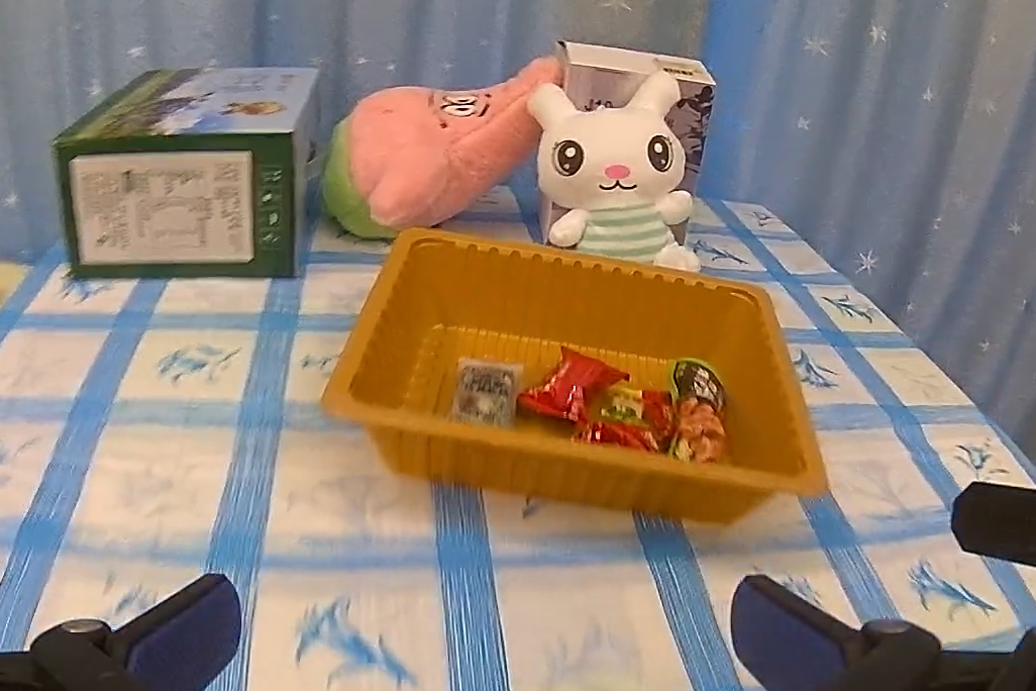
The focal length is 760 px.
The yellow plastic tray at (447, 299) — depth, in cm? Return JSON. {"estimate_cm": 55.0}
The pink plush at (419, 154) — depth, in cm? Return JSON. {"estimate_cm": 62.0}
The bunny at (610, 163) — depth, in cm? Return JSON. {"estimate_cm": 57.6}
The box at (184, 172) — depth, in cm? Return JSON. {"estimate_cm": 54.0}
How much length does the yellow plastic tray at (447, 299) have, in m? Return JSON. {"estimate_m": 0.274}
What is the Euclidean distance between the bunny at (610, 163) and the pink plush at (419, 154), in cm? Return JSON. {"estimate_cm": 16.4}
